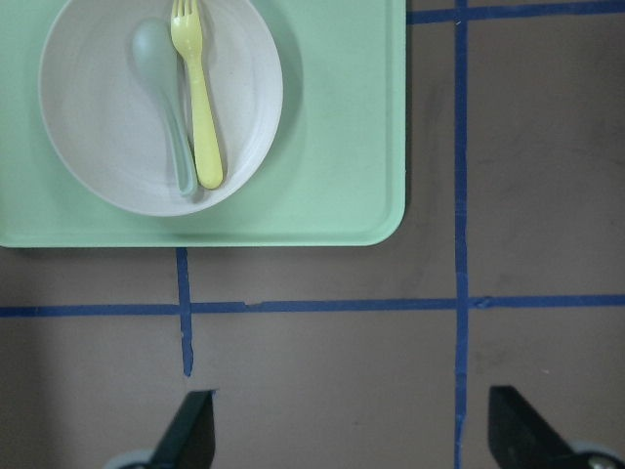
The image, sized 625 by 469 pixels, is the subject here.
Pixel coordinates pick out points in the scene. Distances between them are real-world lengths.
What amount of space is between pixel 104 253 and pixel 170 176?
0.304 feet

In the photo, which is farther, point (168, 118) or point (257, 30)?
point (168, 118)

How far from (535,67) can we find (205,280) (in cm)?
32.8

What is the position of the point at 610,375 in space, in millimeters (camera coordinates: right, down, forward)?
(261, 123, 396)

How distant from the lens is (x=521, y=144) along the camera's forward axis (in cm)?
37.2

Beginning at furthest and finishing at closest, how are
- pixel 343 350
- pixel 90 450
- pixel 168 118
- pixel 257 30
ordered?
pixel 90 450 → pixel 343 350 → pixel 168 118 → pixel 257 30

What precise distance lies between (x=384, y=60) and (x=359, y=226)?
137 mm

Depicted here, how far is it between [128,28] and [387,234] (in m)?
0.274

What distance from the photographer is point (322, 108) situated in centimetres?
37.7

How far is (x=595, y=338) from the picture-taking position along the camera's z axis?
15.44 inches

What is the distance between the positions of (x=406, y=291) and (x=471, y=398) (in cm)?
11.5

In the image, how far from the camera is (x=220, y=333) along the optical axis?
41.0 cm

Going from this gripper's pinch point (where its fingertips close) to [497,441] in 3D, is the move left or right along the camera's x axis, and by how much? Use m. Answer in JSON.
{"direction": "right", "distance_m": 0.045}

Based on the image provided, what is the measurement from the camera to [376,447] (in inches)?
16.46

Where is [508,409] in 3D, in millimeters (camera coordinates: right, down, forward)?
(56, 50, 131)

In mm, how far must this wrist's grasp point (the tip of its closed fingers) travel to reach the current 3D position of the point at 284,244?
231

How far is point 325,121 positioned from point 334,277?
13.4cm

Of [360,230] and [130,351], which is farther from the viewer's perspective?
[130,351]

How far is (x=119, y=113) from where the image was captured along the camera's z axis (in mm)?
384

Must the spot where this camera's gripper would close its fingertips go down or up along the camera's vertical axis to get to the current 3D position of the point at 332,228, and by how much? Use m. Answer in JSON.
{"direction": "up", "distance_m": 0.065}

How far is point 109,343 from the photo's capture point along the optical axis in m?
0.416

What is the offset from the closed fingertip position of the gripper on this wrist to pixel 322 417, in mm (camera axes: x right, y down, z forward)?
(-4, 109, 256)

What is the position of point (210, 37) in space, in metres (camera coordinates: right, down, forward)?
(-0.085, -0.163, 0.373)

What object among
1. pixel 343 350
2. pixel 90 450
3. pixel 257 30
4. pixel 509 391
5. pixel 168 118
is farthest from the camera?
pixel 90 450

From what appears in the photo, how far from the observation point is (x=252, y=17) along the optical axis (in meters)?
0.348

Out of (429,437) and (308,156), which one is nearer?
(308,156)

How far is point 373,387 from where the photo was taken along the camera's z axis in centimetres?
41.0
